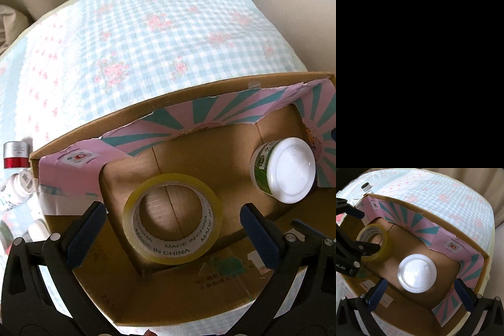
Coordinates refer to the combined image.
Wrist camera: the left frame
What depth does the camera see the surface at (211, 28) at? 17.3 cm
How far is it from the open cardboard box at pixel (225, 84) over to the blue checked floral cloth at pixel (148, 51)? 15.8 cm
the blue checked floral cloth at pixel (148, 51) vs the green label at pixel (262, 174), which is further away The blue checked floral cloth
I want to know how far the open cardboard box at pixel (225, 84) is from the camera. 8.3 cm
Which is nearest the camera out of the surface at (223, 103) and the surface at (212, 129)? The surface at (223, 103)
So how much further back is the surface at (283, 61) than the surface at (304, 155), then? 4.9 cm
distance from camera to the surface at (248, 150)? 17.0 cm
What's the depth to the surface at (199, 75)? 17.5 cm
